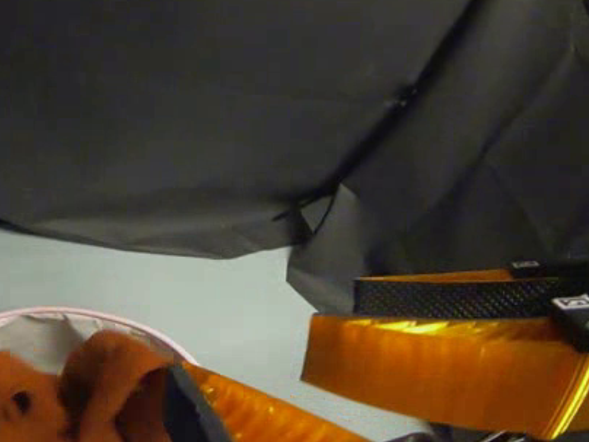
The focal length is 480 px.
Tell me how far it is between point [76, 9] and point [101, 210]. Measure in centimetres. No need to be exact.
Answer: Roughly 55 centimetres.
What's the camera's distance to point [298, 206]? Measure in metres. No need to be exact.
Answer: Roughly 1.15 metres.
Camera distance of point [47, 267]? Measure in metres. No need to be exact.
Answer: Roughly 1.08 metres.
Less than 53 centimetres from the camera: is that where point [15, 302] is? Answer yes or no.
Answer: No.
